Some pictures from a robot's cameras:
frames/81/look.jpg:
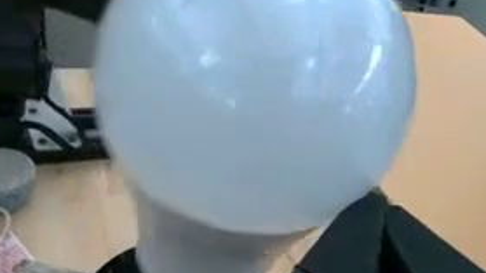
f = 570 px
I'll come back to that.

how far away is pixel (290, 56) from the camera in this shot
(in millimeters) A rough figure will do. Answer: 92 mm
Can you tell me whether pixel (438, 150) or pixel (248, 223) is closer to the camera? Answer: Pixel (248, 223)
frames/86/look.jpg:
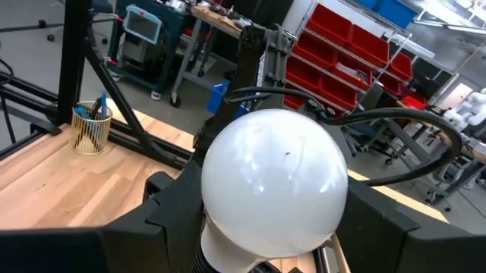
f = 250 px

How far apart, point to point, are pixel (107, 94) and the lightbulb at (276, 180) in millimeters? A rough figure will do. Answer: 608 mm
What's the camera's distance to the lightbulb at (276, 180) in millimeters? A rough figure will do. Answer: 81 mm
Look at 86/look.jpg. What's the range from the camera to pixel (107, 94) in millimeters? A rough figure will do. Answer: 576 mm
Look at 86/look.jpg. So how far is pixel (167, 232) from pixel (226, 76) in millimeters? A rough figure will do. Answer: 3071 mm
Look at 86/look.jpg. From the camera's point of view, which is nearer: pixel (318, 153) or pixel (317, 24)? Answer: Pixel (318, 153)
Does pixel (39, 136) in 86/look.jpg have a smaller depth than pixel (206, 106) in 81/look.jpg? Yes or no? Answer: No
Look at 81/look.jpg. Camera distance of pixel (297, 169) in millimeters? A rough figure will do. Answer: 92 mm
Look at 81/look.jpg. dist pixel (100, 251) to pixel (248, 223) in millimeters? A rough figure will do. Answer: 511 mm
